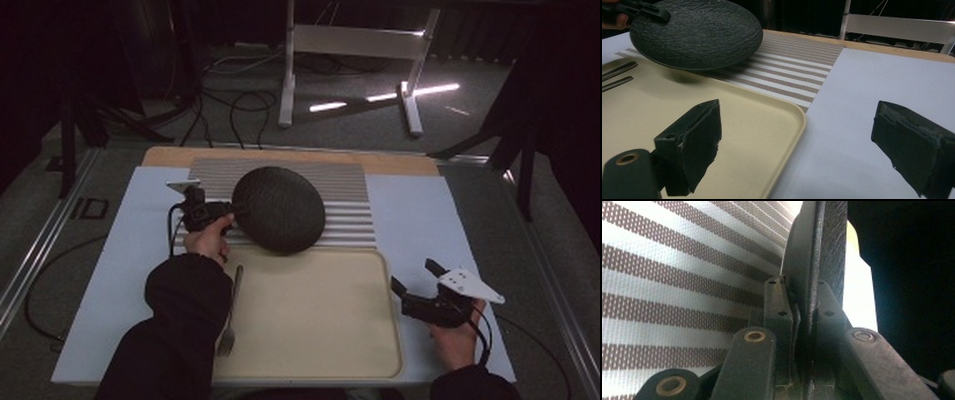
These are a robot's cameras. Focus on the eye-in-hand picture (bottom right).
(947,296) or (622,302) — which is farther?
(947,296)

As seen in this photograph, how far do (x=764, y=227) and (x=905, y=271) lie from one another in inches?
43.56

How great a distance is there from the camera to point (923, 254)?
113.7cm

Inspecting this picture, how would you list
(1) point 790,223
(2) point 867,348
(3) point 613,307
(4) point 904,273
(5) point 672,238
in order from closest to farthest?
(2) point 867,348 < (3) point 613,307 < (5) point 672,238 < (1) point 790,223 < (4) point 904,273

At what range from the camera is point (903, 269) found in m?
1.16

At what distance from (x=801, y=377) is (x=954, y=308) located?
119.9 cm

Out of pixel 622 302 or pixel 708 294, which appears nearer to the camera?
pixel 622 302

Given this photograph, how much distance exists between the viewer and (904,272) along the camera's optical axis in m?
1.16

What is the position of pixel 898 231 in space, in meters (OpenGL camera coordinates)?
(0.573, 0.330, -1.195)

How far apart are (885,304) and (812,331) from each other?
119.5cm

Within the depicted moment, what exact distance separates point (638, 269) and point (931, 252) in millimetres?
1265

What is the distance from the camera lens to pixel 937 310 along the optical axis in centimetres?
107.7

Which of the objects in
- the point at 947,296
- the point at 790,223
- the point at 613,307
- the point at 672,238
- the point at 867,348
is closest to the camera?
the point at 867,348

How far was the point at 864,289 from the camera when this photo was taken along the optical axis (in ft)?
1.69

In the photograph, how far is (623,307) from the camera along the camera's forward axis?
0.12 meters

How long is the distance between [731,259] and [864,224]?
1240mm

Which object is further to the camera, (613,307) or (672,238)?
(672,238)

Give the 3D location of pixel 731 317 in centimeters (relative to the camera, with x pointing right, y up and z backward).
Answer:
(-3.3, -1.2, -17.7)

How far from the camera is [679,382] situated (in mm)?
59

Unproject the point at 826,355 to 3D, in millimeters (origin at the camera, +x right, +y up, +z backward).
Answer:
(15, -18, -82)

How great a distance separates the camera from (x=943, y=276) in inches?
42.70

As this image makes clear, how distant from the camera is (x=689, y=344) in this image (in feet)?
0.48
